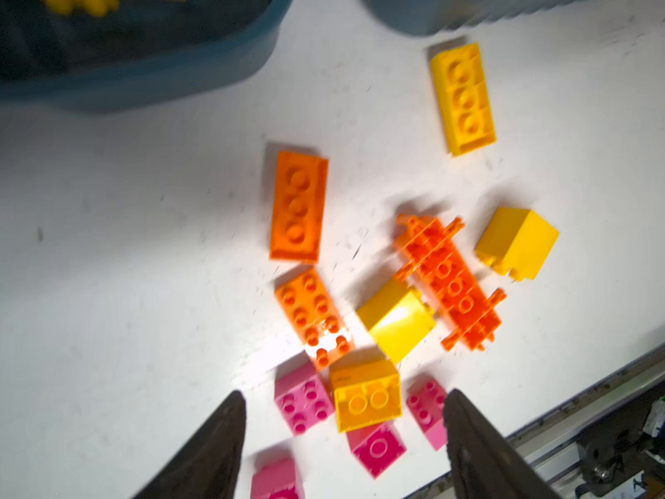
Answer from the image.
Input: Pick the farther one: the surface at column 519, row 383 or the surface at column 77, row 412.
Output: It would be the surface at column 519, row 383.
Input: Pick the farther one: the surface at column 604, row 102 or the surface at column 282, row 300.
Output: It would be the surface at column 604, row 102.
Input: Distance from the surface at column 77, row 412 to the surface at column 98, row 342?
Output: About 46 mm, straight-line.
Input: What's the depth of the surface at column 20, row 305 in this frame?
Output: The surface at column 20, row 305 sits about 172 mm away.
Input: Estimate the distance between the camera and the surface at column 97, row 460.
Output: The surface at column 97, row 460 sits about 194 mm away.
